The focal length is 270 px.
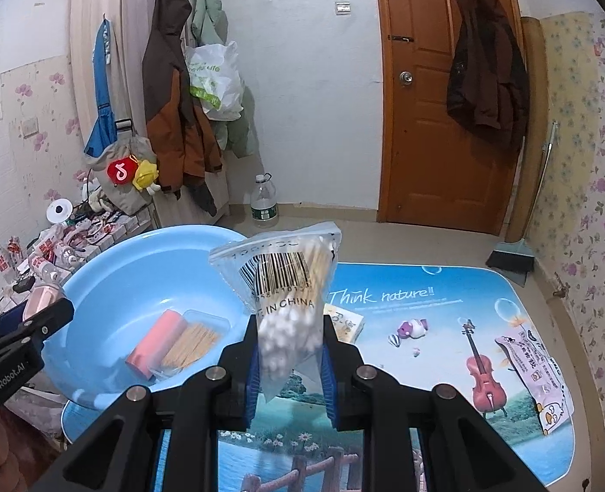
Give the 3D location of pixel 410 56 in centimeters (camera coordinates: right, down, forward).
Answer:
(59.4, -101.4, 106.6)

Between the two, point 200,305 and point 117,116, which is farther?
point 117,116

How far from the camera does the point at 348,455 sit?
16.9 centimetres

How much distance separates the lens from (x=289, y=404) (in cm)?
21.8

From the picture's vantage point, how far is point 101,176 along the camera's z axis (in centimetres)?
80.2

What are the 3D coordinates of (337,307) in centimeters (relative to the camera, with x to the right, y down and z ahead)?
(4.1, 7.1, 29.9)

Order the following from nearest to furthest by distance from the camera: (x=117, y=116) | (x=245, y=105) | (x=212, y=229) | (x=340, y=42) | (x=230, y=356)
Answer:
(x=230, y=356) < (x=212, y=229) < (x=117, y=116) < (x=340, y=42) < (x=245, y=105)

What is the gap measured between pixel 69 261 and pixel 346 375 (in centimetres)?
93.8

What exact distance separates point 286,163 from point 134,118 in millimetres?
963

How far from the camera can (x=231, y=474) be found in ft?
0.501

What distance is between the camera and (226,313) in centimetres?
30.0

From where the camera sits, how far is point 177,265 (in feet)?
1.069

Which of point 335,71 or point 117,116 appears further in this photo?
point 335,71

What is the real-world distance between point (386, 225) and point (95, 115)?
168.7 centimetres

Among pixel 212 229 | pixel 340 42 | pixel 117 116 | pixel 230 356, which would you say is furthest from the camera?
pixel 340 42

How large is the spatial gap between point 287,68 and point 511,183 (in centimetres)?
154.9

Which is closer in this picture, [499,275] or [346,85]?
[499,275]

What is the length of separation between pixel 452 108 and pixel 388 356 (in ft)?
4.676

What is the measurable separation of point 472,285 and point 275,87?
1.439 m

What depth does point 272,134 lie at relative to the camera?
149.2 centimetres

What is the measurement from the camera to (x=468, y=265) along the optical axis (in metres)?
1.251

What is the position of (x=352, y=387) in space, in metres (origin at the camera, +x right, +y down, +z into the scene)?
(0.015, 0.042, 0.070)

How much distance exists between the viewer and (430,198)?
1.489 metres
